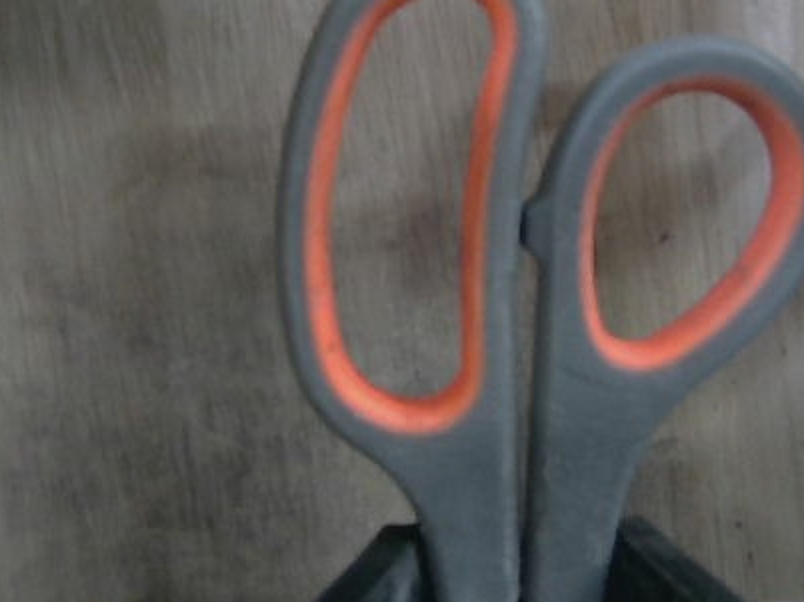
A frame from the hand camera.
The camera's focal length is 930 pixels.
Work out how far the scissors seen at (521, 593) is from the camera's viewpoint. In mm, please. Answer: About 133 millimetres.
